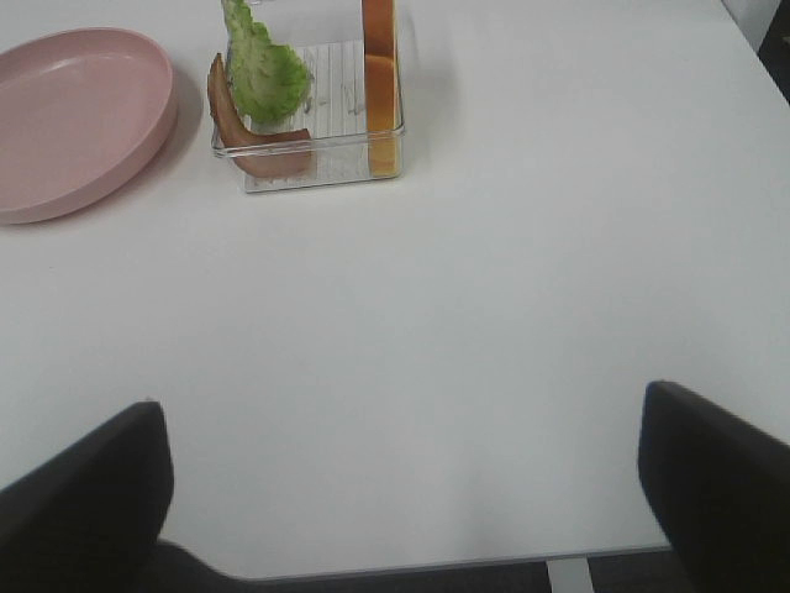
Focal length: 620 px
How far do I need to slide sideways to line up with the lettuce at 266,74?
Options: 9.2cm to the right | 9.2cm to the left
9.2cm to the left
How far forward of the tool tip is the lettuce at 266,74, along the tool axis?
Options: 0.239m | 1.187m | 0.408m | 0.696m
0.408m
